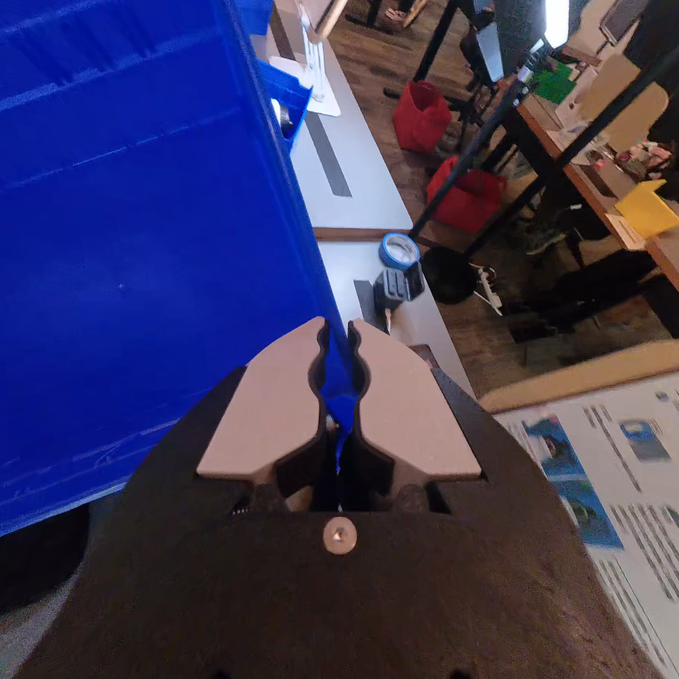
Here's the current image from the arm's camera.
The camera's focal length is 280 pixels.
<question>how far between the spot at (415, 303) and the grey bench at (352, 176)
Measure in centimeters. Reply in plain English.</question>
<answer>As the crow flies, the spot at (415, 303) to the grey bench at (352, 176) is 35.2 cm.</answer>
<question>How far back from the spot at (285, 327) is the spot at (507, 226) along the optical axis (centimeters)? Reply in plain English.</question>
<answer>The offset in depth of the spot at (507, 226) relative to the spot at (285, 327) is 199.4 cm.</answer>
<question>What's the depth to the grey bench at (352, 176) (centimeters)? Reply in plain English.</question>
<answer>The grey bench at (352, 176) appears at a camera distance of 69.7 cm.</answer>
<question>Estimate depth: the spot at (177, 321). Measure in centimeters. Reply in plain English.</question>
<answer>The camera sees the spot at (177, 321) at a depth of 21.7 cm.</answer>
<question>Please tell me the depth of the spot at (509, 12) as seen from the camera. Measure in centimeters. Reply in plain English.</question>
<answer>The camera is separated from the spot at (509, 12) by 36.7 cm.</answer>
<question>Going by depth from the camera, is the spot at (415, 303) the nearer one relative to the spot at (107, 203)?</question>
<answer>No</answer>
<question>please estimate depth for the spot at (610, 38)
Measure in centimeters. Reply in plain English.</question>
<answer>The camera depth at the spot at (610, 38) is 177.5 cm.</answer>
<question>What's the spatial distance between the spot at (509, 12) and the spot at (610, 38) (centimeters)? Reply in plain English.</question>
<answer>From the spot at (509, 12) to the spot at (610, 38) it is 250.2 cm.</answer>
